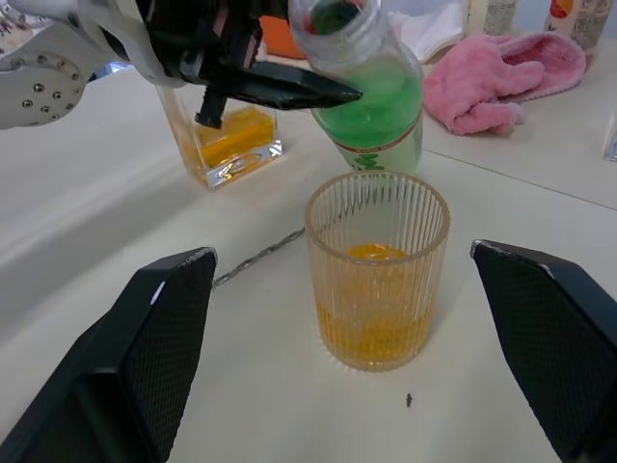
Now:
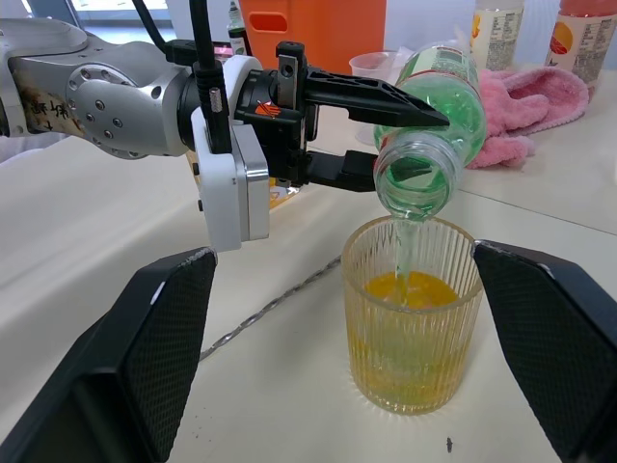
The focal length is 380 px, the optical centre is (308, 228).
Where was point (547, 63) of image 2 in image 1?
[545, 27]
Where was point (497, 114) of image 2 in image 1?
[489, 79]
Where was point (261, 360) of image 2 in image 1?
[232, 317]
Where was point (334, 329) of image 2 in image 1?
[306, 289]
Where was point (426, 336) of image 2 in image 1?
[388, 290]
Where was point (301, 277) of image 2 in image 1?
[278, 238]
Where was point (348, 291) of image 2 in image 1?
[312, 245]
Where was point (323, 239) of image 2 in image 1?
[303, 201]
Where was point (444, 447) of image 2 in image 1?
[404, 402]
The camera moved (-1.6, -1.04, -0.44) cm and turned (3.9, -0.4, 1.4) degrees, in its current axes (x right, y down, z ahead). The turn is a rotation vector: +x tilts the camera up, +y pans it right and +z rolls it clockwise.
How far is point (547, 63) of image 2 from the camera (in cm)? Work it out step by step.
In image 1: (545, 27)
Lens distortion: small
Corrected for the turn = (545, 27) rotated by (-3.9, 0.4, -1.4) degrees = (536, 53)
Disparity in x = 536 - 547 = -11 px
Pixels from centre = 536 - 308 = 228 px
Depth = (focal length × move right - pixels from centre × move ahead) / disparity = (380 × (-1.6) - 228 × (-0.44)) / (-11) = (-608 - (-100.32)) / (-11) = -507.68 / (-11) = 46.2 cm
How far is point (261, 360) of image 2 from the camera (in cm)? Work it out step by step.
In image 1: (232, 317)
Lens distortion: small
Corrected for the turn = (232, 317) rotated by (-3.9, 0.4, -1.4) degrees = (236, 346)
Disparity in x = 236 - 261 = -25 px
Pixels from centre = 236 - 308 = -72 px
Depth = (focal length × move right - pixels from centre × move ahead) / disparity = (380 × (-1.6) - (-72) × (-0.44)) / (-25) = (-608 - 31.68) / (-25) = -639.68 / (-25) = 25.6 cm
